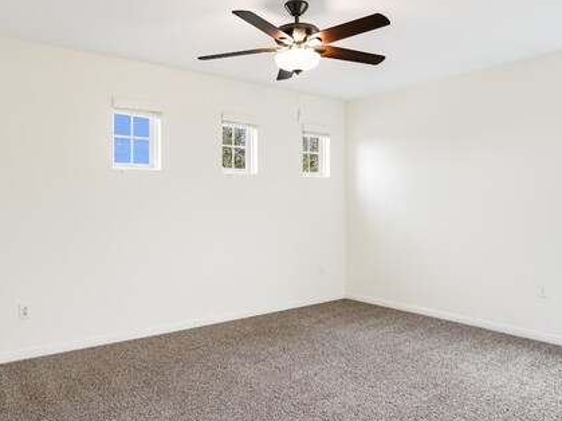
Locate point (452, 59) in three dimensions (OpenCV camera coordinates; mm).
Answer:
(1586, -1396, 4159)

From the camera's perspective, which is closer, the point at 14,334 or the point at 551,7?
the point at 551,7

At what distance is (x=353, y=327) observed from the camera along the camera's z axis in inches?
179

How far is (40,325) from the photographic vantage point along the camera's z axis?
372 centimetres

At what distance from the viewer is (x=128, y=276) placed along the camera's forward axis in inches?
164

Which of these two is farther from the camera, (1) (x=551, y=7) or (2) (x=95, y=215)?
(2) (x=95, y=215)

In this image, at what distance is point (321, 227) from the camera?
568 cm

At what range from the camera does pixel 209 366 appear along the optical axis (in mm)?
3477

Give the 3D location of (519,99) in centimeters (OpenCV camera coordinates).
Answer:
(222, -103, 420)

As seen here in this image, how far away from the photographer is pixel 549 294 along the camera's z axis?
4056 millimetres

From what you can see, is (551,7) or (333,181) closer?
(551,7)

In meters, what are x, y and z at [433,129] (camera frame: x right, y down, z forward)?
(1.67, -0.89, 4.94)

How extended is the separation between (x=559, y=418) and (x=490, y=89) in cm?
300

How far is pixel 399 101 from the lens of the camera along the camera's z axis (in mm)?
5260

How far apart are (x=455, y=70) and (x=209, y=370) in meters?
3.62

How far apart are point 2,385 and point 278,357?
6.43 ft

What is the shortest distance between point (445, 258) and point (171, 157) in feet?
9.98

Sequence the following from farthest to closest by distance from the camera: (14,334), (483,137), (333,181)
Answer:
1. (333,181)
2. (483,137)
3. (14,334)

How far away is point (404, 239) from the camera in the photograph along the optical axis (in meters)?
5.27

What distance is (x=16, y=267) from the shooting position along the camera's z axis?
360 cm

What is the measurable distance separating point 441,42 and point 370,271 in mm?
2912

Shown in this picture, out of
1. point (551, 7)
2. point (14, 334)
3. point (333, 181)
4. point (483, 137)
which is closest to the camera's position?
point (551, 7)

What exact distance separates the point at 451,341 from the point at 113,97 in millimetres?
3731
